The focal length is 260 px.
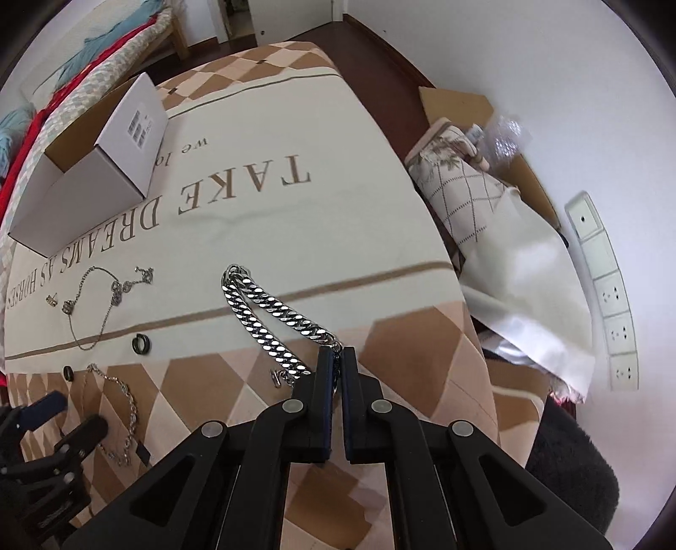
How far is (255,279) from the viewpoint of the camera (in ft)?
0.464

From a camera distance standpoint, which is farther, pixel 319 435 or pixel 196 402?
pixel 196 402

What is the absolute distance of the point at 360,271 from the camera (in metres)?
0.142

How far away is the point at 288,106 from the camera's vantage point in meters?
0.187

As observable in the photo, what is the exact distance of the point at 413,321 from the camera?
134 mm

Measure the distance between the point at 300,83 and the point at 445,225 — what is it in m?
0.394

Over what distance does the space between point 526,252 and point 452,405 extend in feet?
1.414

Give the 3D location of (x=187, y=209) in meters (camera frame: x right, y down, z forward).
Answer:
(-0.104, -0.055, 0.156)

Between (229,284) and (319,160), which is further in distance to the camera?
(319,160)

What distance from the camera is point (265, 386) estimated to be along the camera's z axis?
125 millimetres

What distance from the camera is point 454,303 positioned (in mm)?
137

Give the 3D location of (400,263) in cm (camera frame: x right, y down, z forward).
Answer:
(3.6, -1.4, 14.4)

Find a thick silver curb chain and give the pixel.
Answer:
(273,309)

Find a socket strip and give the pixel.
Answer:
[608, 296]

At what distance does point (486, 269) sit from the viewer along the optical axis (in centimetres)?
41.8

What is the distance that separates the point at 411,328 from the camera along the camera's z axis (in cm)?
13.3

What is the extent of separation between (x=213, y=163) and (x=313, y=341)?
0.501 ft

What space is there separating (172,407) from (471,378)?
173 mm

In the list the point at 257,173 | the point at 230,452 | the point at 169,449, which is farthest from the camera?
the point at 257,173
